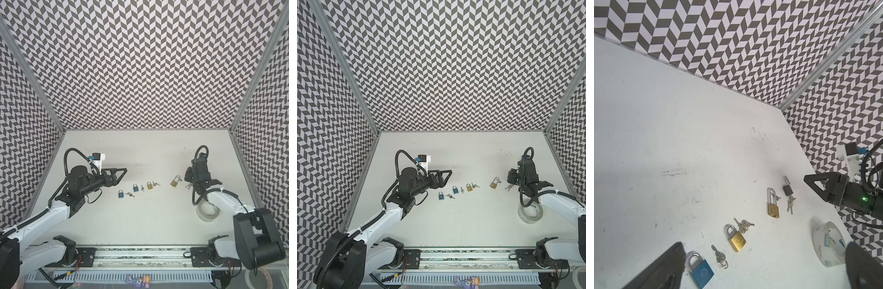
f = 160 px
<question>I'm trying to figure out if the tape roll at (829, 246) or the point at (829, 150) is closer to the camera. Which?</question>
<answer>tape roll at (829, 246)</answer>
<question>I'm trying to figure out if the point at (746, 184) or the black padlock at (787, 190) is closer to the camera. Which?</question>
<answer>point at (746, 184)</answer>
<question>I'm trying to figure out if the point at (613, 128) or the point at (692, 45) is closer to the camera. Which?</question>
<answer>point at (613, 128)</answer>
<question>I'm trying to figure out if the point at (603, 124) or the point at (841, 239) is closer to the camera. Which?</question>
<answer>point at (603, 124)</answer>
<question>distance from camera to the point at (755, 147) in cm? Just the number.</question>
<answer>49.6</answer>
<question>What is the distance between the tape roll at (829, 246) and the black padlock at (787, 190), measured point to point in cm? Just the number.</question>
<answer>16.8</answer>
